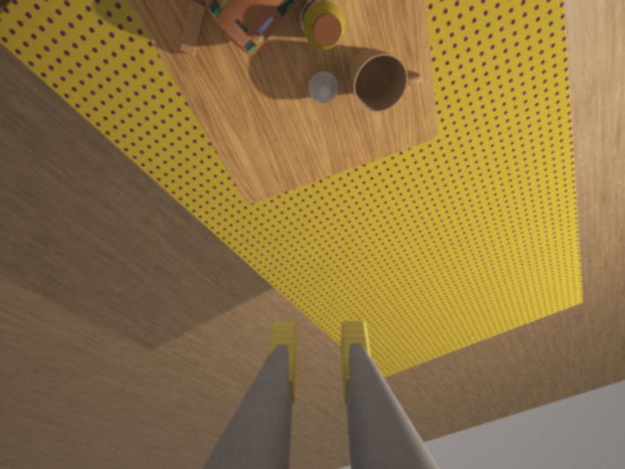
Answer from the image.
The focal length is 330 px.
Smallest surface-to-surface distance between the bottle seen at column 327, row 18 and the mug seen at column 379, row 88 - 4cm
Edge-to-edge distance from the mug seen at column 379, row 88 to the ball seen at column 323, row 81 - 2cm
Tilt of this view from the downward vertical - 40 deg
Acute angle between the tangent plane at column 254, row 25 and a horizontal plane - 24 deg
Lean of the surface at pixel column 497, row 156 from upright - 90 deg
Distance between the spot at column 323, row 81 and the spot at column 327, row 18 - 11cm
